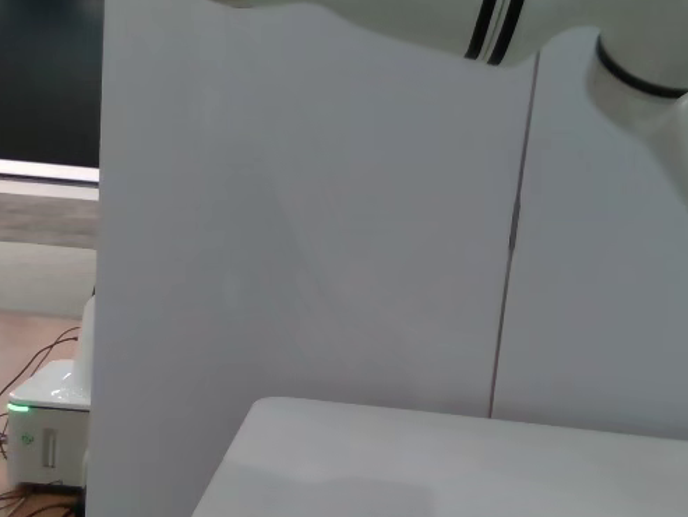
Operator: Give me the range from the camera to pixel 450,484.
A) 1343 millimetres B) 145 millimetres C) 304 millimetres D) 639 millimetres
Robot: D) 639 millimetres
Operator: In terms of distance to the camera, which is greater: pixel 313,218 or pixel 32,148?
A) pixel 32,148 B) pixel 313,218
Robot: A) pixel 32,148
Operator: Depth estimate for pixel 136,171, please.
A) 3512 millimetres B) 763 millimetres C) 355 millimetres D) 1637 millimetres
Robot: B) 763 millimetres
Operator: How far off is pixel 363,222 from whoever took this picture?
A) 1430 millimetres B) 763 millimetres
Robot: B) 763 millimetres
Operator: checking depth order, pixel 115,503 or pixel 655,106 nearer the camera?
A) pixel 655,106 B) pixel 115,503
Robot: A) pixel 655,106
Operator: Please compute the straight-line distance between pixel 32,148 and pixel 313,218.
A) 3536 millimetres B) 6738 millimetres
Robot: A) 3536 millimetres
